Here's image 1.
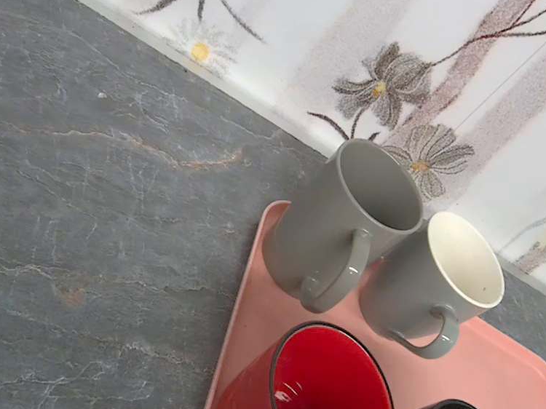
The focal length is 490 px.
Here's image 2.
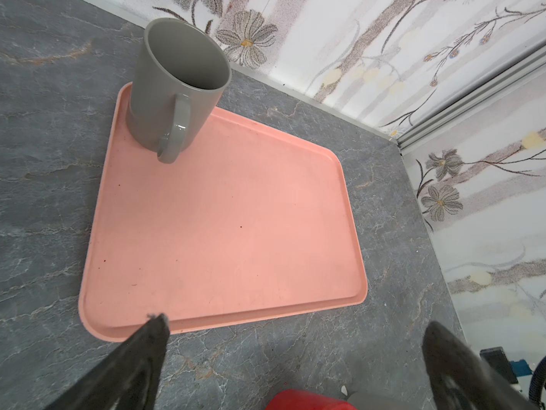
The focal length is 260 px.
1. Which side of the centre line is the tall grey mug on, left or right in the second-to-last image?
right
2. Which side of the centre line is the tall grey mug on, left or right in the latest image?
left
